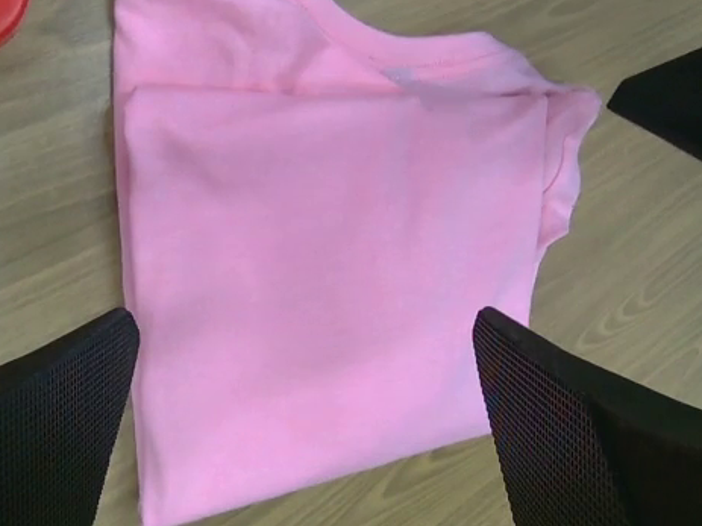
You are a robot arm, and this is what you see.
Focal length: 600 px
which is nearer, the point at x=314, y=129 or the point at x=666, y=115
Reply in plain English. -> The point at x=666, y=115 sits closer.
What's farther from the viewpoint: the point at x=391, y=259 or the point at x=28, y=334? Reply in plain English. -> The point at x=391, y=259 is the more distant one.
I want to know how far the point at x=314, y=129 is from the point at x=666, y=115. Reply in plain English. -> That's roughly 0.133 m.
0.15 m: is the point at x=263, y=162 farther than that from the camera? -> Yes.
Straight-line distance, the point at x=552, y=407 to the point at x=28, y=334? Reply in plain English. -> About 0.211 m.
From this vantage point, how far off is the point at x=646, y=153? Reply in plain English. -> About 0.410 m.
